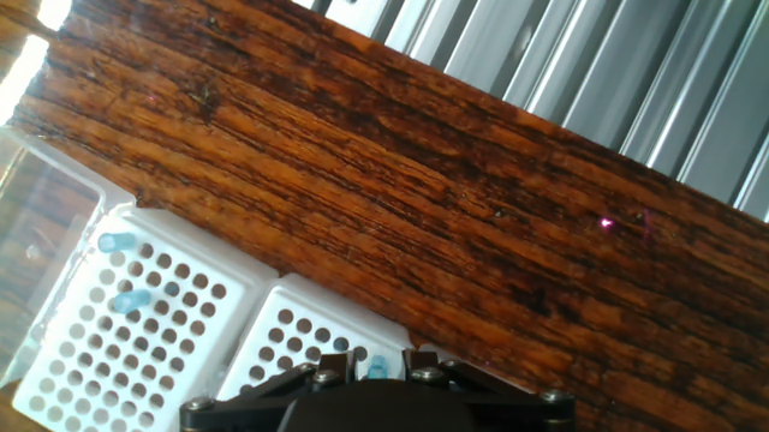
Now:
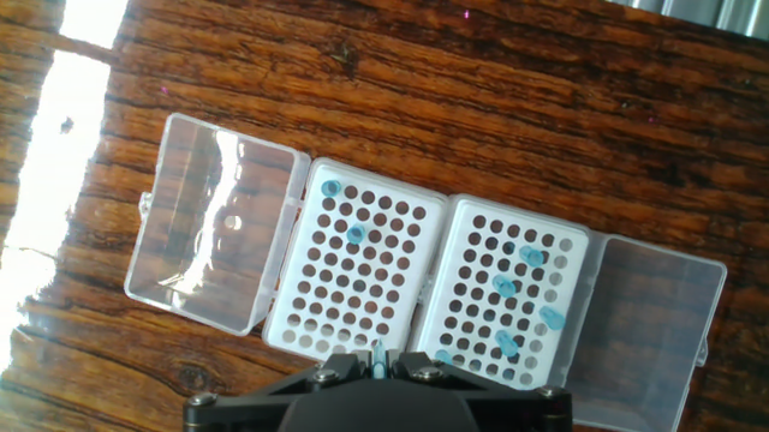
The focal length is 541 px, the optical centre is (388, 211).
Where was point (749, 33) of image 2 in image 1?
[650, 164]
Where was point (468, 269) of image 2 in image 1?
[261, 369]
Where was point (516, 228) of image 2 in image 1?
[325, 333]
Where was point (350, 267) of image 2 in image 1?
[125, 337]
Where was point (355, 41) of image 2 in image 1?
[219, 84]
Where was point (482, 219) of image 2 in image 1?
[289, 314]
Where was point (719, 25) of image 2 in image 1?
[620, 150]
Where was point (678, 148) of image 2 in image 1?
[549, 273]
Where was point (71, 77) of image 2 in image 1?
out of view
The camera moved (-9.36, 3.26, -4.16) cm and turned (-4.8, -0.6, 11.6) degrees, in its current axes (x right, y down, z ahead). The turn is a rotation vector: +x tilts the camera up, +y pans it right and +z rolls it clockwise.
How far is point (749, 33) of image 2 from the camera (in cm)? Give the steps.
Match in image 1: (650, 164)
Lens distortion: small
Corrected for the turn = (650, 164) rotated by (4.8, 0.6, -11.6) degrees = (641, 64)
Disparity in x = 641 − 749 = -108 px
Pixels from centre = 641 − 388 = 253 px
Depth = (focal length × move right − pixels from centre × move ahead) / disparity = (541 × (-9.36) − 253 × (-4.16)) / (-108) = (-5063.76 − (-1052.48)) / (-108) = -4011.28 / (-108) = 37.1 cm
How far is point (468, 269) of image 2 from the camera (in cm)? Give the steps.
Match in image 1: (261, 369)
Lens distortion: small
Corrected for the turn = (261, 369) rotated by (4.8, 0.6, -11.6) degrees = (299, 342)
Disparity in x = 299 − 468 = -169 px
Pixels from centre = 299 − 388 = -89 px
Depth = (focal length × move right − pixels from centre × move ahead) / disparity = (541 × (-9.36) − (-89) × (-4.16)) / (-169) = (-5063.76 − 370.24) / (-169) = -5434 / (-169) = 32.2 cm
